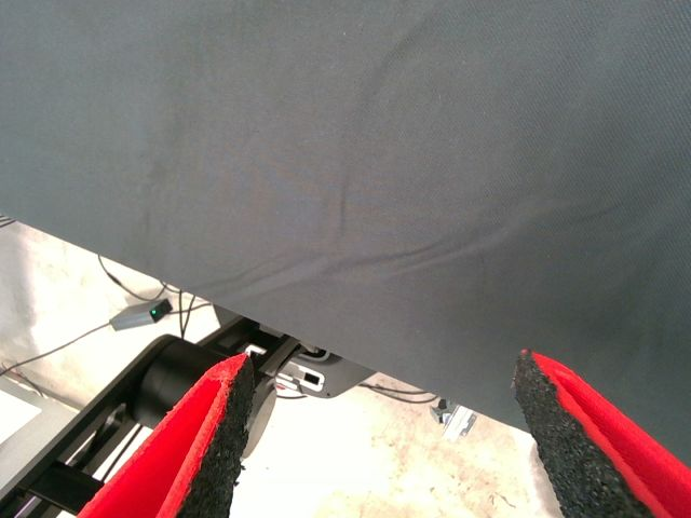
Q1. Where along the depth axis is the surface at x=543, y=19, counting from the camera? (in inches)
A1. ~6.3 inches

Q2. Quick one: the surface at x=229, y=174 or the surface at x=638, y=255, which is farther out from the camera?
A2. the surface at x=229, y=174

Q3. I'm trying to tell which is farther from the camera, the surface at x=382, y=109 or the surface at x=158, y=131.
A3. the surface at x=158, y=131

